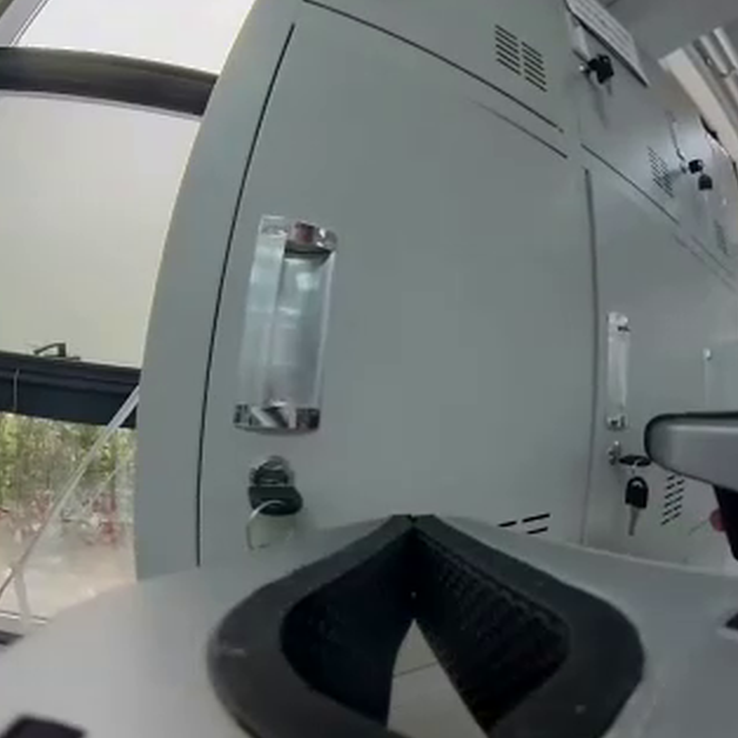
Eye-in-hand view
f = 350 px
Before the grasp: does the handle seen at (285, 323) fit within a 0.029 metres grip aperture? no
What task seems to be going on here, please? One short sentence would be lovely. The gripper seems to be approaching a locker door, perhaps to open it or turn its key.
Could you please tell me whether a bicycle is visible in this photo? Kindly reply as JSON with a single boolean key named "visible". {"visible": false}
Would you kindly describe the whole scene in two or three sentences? A dark-edged gripper is in the foreground, facing a row of grey lockers with slotted vents, clear fittings on the doors and keys in the locks. To the left is a window with a pale blind partly lowered, and greenery shows below it. Part of another grey and black device appears at the right edge.
